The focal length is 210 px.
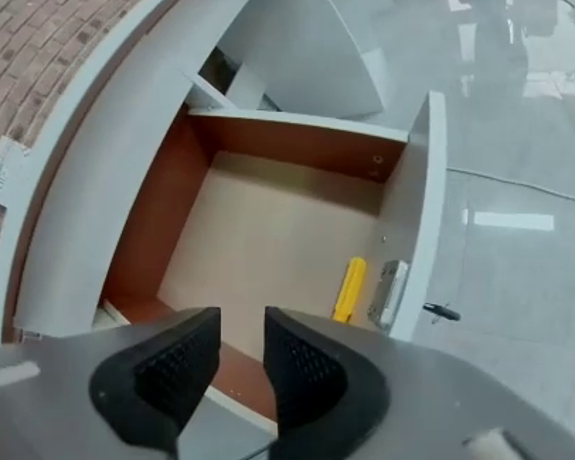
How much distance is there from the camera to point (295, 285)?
283 millimetres

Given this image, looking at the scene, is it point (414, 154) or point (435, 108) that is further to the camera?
point (414, 154)

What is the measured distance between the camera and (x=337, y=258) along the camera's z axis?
27.9 cm

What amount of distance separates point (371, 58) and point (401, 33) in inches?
11.52

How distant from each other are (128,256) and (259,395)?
237 mm

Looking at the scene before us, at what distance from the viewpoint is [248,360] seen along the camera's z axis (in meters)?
0.26

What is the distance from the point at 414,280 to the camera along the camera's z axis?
0.12 meters

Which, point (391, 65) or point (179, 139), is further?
point (391, 65)

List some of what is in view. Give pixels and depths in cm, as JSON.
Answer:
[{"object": "screwdriver", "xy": [353, 288], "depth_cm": 24.0}, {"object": "open drawer", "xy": [258, 232], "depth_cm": 30.5}]

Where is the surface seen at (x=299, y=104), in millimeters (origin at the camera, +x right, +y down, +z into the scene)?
(71, -564, 878)

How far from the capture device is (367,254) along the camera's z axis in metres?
0.27

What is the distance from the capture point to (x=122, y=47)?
4.02 inches

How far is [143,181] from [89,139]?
10.3 centimetres

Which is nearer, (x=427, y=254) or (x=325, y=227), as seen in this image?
(x=427, y=254)

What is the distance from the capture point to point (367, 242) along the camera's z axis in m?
0.28

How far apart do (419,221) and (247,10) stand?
0.77 meters

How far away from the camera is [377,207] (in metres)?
0.28

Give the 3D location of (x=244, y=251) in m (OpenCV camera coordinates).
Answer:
(-0.061, 0.031, 0.304)
